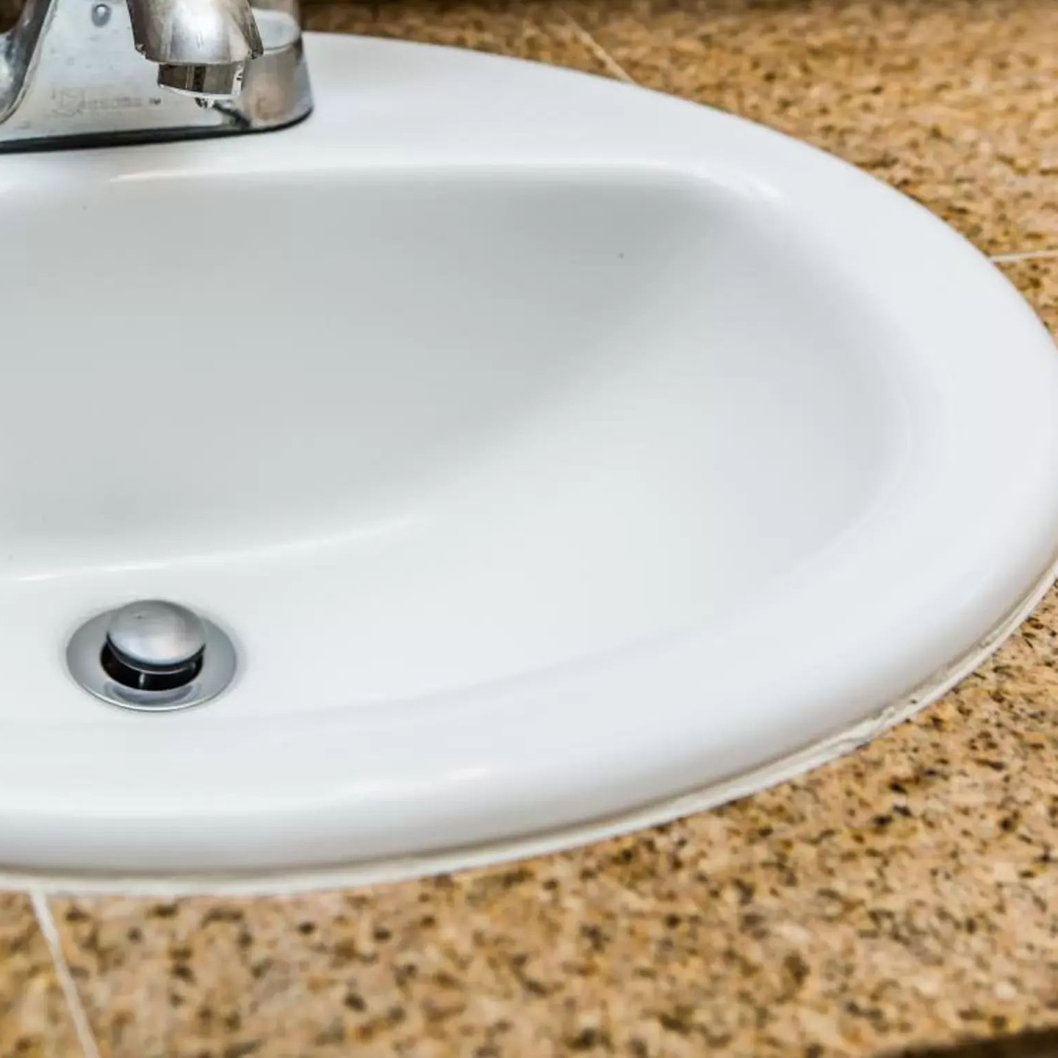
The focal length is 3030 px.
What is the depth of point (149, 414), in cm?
100.6
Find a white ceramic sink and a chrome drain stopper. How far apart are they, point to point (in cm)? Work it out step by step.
White ceramic sink: at (185, 408), depth ≈ 100.9 cm
Chrome drain stopper: at (151, 656), depth ≈ 95.6 cm
Gap across the image ≈ 7.8 cm
Depth gap = 100.9 − 95.6 = 5.3 cm
Straight-line distance = √(gap across the image² + depth gap²) = √(7.8² + 5.3²) = 9.4 cm
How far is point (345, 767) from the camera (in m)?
0.753
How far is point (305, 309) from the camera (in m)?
1.012
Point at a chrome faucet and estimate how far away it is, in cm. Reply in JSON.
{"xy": [91, 10], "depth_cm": 97.3}
